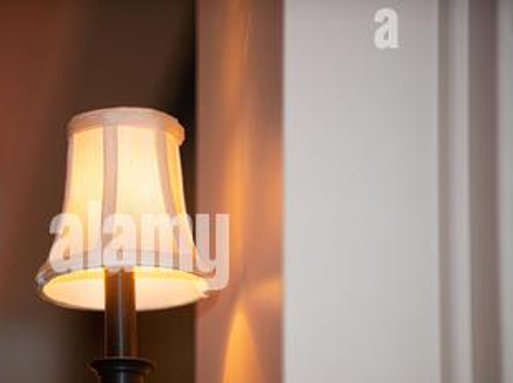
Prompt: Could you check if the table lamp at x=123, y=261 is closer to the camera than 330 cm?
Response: Yes

